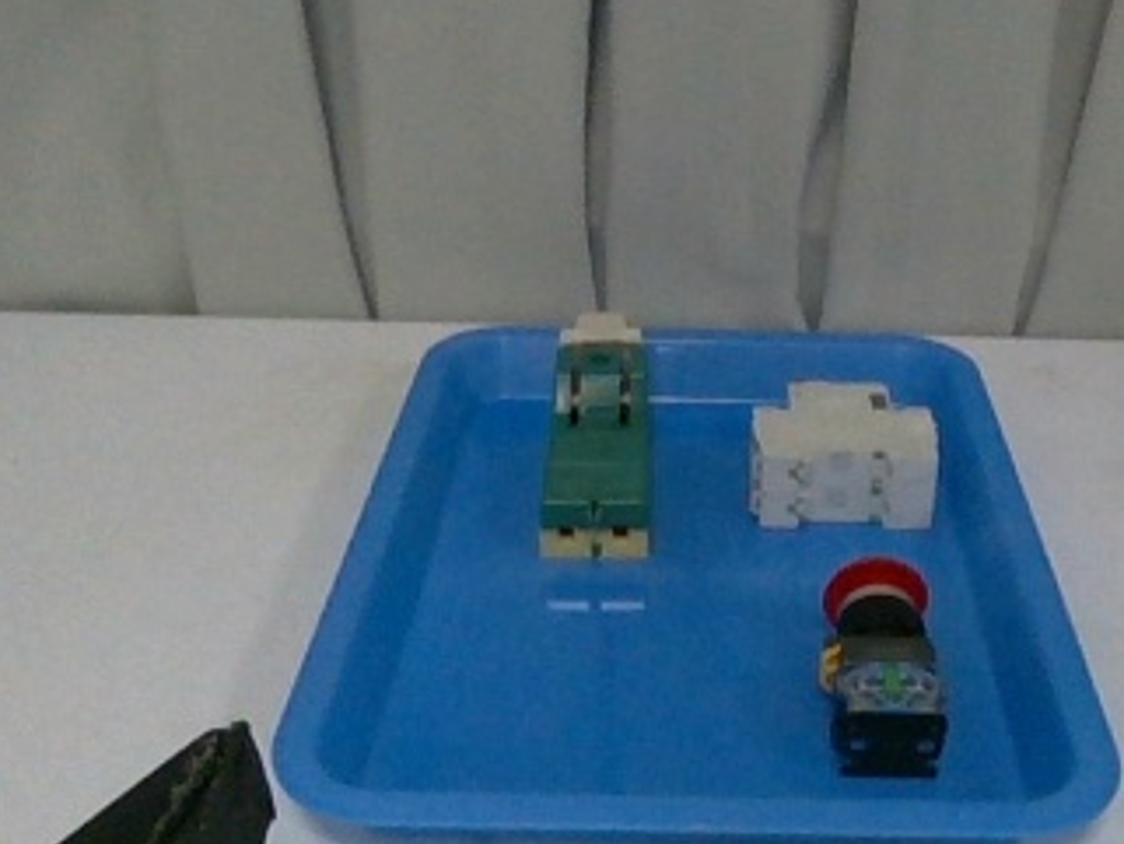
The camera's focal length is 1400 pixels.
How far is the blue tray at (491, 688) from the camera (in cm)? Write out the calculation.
Actual span ≈ 26.3 cm
Edge pixels: (337, 578), (1055, 591)
Span in pixels = √((1055 - 337)² + (591 - 578)²) = 718 px
Depth = focal length × actual span / span in pixels = 1400 × 26.3 / 718 = 51.3 cm
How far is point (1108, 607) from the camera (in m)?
0.554
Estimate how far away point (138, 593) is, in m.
0.551
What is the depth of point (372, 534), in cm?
53.6
